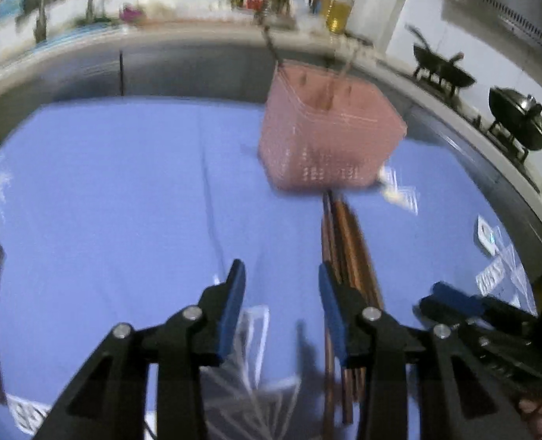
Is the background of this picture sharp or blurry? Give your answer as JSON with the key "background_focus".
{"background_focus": "blurry"}
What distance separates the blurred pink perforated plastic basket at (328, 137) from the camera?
22.2 centimeters
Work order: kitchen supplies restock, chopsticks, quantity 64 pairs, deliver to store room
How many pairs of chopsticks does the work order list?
64 pairs
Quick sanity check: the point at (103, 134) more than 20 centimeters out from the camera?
Yep
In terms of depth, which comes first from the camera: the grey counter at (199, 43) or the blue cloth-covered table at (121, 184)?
The blue cloth-covered table
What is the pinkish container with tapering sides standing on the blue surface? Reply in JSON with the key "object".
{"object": "basket"}
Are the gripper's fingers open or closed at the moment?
Open
